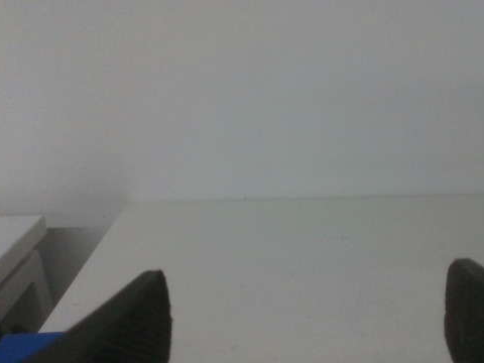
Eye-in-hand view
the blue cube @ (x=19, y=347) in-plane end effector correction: left by 192 mm, down by 145 mm
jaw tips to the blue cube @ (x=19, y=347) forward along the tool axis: 151 mm
